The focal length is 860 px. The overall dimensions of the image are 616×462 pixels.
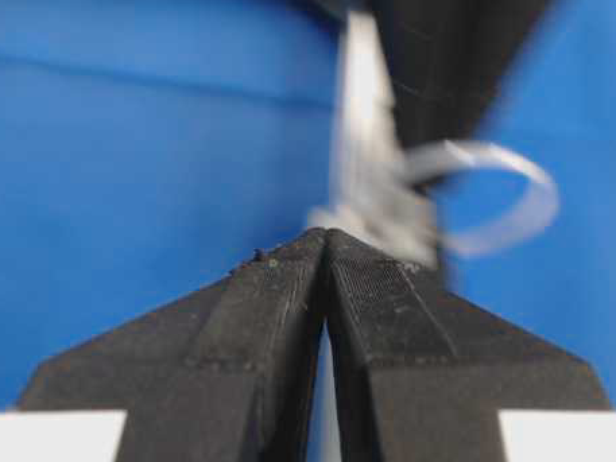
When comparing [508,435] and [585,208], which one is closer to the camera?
[508,435]

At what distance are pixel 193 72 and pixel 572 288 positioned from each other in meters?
0.16

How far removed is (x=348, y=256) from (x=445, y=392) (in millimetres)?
57

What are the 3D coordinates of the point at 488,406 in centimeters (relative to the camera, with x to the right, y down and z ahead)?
(1.5, 1.4, 7.0)

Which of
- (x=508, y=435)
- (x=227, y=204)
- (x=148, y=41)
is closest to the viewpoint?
(x=508, y=435)

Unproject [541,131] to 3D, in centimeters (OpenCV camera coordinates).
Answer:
(9.0, -3.9, 33.1)

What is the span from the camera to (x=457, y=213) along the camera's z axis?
0.30 m

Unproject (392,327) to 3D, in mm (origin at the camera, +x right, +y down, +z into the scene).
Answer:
(9, 10, 89)

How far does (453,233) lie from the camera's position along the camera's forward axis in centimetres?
29.5

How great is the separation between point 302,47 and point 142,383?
0.915 ft

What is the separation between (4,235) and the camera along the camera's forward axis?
0.882ft

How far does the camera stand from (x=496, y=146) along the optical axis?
0.32 metres

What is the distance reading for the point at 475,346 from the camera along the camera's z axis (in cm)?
8.1

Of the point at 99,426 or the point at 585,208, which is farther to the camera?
the point at 585,208

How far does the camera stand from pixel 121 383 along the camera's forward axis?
0.07 m

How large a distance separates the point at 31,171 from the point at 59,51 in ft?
0.19

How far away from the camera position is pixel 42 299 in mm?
258

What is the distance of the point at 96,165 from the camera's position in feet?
0.95

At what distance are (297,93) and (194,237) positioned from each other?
0.08 metres

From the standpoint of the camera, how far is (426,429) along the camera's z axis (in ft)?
0.22

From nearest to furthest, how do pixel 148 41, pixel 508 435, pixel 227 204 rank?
pixel 508 435 < pixel 227 204 < pixel 148 41

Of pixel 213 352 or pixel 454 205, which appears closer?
pixel 213 352

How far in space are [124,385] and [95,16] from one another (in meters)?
0.28
